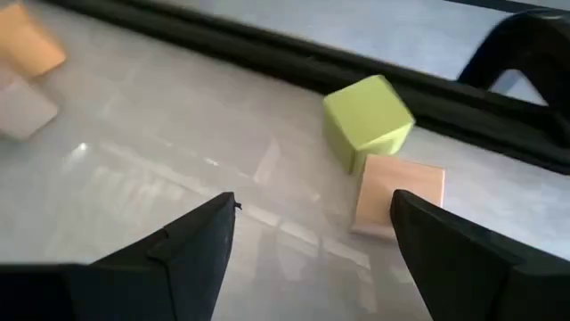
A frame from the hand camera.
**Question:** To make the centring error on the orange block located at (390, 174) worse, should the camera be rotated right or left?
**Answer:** Left

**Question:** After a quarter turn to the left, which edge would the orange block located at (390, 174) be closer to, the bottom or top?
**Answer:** Top

